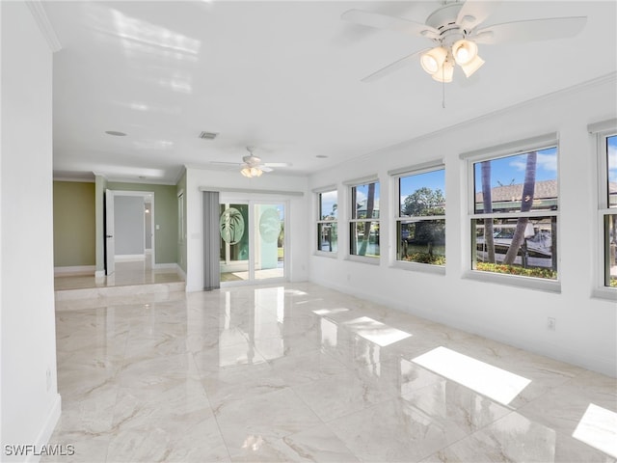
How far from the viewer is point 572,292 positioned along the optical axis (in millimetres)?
3148

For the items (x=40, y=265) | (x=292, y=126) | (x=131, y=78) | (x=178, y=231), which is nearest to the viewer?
(x=40, y=265)

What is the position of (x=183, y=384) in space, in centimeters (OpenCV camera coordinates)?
(-104, 127, 278)

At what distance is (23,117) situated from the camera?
1.76m

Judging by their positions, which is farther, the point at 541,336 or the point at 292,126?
the point at 292,126

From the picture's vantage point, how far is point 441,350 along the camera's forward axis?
11.5ft

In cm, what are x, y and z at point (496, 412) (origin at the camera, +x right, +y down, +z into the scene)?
(132, 126, 234)

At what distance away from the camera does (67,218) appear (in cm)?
821

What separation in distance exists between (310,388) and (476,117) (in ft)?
11.3

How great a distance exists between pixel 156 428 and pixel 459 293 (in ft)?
11.7

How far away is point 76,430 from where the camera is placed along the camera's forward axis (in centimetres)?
215

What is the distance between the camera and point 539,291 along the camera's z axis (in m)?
3.41

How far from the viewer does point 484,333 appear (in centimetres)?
391

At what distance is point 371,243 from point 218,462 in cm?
467

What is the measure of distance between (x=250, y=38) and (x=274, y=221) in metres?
5.69

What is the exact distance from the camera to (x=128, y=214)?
11.6m

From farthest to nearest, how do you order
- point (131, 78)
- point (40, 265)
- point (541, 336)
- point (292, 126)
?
point (292, 126), point (541, 336), point (131, 78), point (40, 265)

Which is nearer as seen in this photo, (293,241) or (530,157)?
(530,157)

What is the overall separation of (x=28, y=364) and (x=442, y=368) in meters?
3.04

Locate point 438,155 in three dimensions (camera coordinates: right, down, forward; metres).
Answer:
(1.75, -1.02, 4.53)

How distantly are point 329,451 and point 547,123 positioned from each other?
11.7 ft

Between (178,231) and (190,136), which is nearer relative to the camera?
(190,136)

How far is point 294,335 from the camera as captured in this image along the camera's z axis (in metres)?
4.03
